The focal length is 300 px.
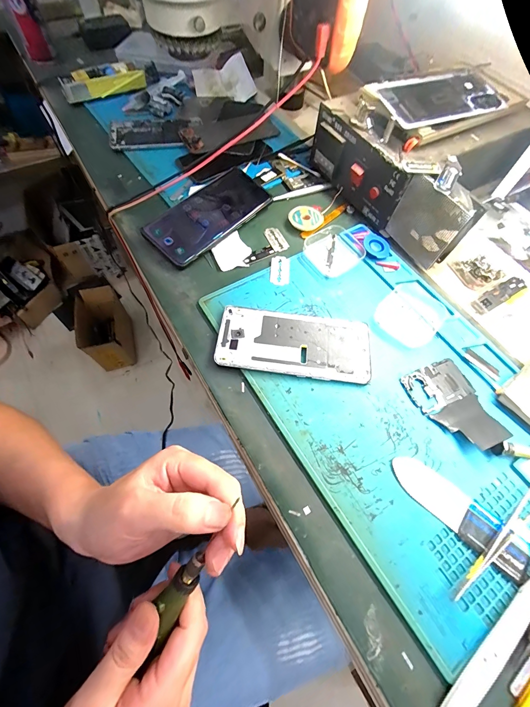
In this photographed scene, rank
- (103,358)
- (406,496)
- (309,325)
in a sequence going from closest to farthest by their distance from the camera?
(406,496) → (309,325) → (103,358)

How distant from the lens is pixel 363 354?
0.310m

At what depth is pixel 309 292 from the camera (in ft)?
1.138

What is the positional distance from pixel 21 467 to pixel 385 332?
1.191ft

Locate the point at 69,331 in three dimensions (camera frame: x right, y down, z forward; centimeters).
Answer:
(-73.6, -8.2, 112.2)

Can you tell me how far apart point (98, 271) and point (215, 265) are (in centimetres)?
106.1

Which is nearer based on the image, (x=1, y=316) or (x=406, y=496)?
(x=406, y=496)

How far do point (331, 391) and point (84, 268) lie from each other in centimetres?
123.5

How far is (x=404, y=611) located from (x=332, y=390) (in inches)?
6.92

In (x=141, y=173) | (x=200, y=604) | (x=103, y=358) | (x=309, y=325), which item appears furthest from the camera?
(x=103, y=358)

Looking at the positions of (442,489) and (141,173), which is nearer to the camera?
(442,489)

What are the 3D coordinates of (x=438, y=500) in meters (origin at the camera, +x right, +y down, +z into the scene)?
(0.149, 0.126, 0.255)

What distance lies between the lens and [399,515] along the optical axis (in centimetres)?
25.0

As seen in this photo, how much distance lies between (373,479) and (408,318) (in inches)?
6.97

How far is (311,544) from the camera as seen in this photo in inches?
9.41

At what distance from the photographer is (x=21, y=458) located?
0.837ft

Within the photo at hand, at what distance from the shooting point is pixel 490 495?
260mm

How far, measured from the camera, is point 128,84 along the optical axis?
48.2 cm

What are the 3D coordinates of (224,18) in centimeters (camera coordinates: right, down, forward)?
(-4.6, -37.5, 33.4)

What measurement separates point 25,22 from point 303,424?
2.646ft

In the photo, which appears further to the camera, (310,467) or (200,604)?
(310,467)

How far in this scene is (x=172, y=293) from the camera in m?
0.346

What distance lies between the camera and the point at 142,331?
127.5cm
